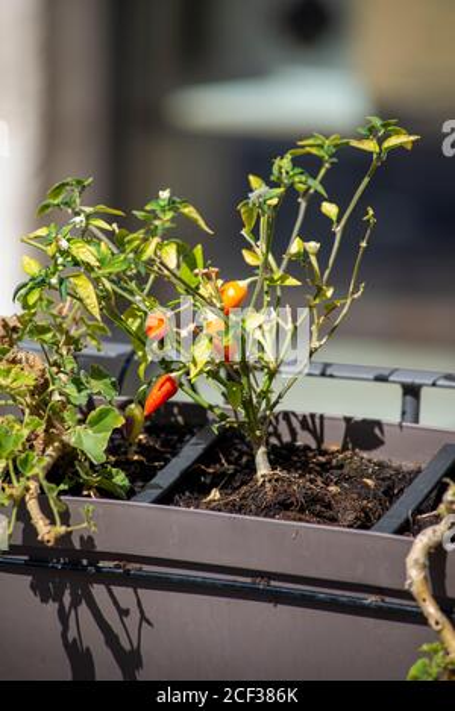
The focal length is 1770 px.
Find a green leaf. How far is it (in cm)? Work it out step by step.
Position in the image: (97, 432)
Edge pixels: (85, 454), (112, 408)
Span in the image = sqrt((112 - 85)^2 + (454 - 408)^2) = 53 px
True span ≈ 3.3 cm
Distance from the camera = focal length * true span / span in the image = 1770 * 3.3 / 53 = 110.2 cm
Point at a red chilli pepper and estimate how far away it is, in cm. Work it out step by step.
Position in the image: (161, 393)
Edge pixels: (144, 414), (173, 378)
Span in the image = sqrt((173 - 144)^2 + (414 - 378)^2) = 46 px
True span ≈ 3.1 cm
Distance from the camera = focal length * true span / span in the image = 1770 * 3.1 / 46 = 119.3 cm
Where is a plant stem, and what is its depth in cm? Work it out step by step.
Position in the image: (351, 290)
Edge pixels: (317, 349), (372, 225)
Span in the image = sqrt((372 - 317)^2 + (349 - 225)^2) = 136 px
True span ≈ 8.9 cm
Distance from the camera = focal length * true span / span in the image = 1770 * 8.9 / 136 = 115.8 cm
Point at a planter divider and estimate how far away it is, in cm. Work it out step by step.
Position in the image: (176, 467)
Edge pixels: (141, 502), (213, 429)
Span in the image = sqrt((213 - 141)^2 + (502 - 429)^2) = 103 px
True span ≈ 6.8 cm
Distance from the camera = focal length * true span / span in the image = 1770 * 6.8 / 103 = 116.9 cm
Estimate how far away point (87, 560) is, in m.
1.070
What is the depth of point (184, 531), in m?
1.040
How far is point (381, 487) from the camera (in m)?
1.172
